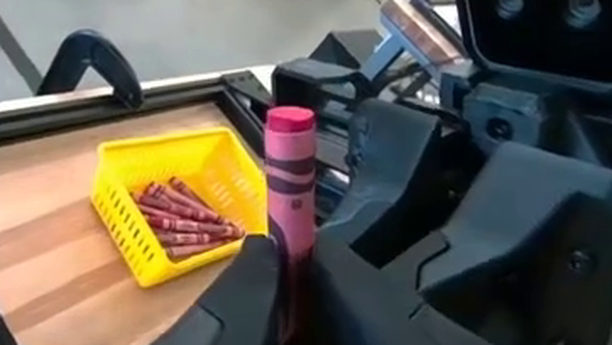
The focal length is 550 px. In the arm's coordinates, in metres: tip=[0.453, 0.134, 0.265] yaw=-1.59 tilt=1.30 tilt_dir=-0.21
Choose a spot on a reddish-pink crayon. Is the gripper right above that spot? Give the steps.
Reddish-pink crayon: at (289, 164)
Going straight down, the gripper lands: below the picture
Gap right in the picture ≈ -0.016 m
Gap up in the picture ≈ 0.000 m
Picture right, in the arm's axes = (cos(yaw), sin(yaw)) = (cos(-1.59), sin(-1.59)) = (-0.019, -1.000)
Picture up, in the arm's axes = (-sin(yaw), cos(yaw)) = (1.000, -0.019)
Move = gap right * picture right + gap up * picture up = -0.016 * (-0.019, -1.000) + 0.000 * (1.000, -0.019) = (0.000, 0.016) m
Goal = tip + move = (0.453, 0.134) + (0.000, 0.016) = (0.453, 0.150) m
Distance to move = sqrt(0.000^2 + 0.016^2) = 0.016 m
Lined up (within 0.02 m)? 0.016 < 0.02, so yes
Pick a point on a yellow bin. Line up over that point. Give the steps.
Yellow bin: at (169, 205)
Going straight down, the gripper lands: below the picture
Gap right in the picture ≈ 0.069 m
Gap up in the picture ≈ 0.278 m
Picture right, in the arm's axes = (cos(yaw), sin(yaw)) = (cos(-1.59), sin(-1.59)) = (-0.019, -1.000)
Picture up, in the arm's axes = (-sin(yaw), cos(yaw)) = (1.000, -0.019)
Move = gap right * picture right + gap up * picture up = 0.069 * (-0.019, -1.000) + 0.278 * (1.000, -0.019) = (0.277, -0.074) m
Goal = tip + move = (0.453, 0.134) + (0.277, -0.074) = (0.730, 0.060) m
Distance to move = sqrt(0.277^2 + (-0.074)^2) = 0.287 m
Lined up before moving (within 0.02 m)? 0.287 >= 0.02, so no
